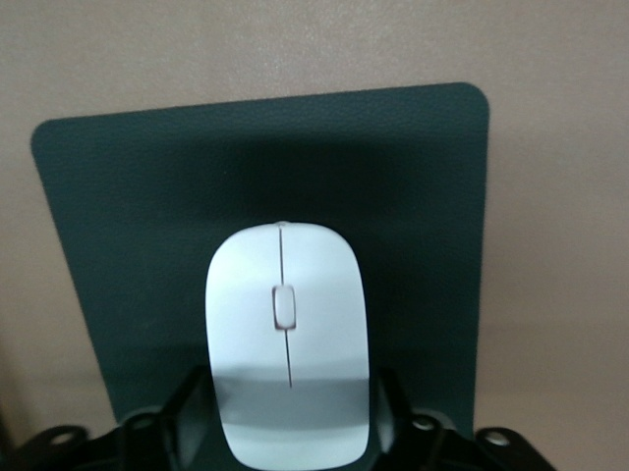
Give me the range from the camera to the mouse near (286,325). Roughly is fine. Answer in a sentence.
The camera sees the mouse near (286,325) at a depth of 14 centimetres.
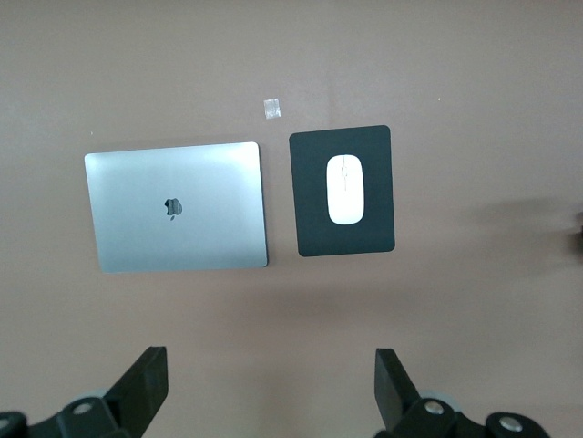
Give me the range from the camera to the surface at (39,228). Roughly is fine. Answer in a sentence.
The camera sees the surface at (39,228) at a depth of 63 centimetres.
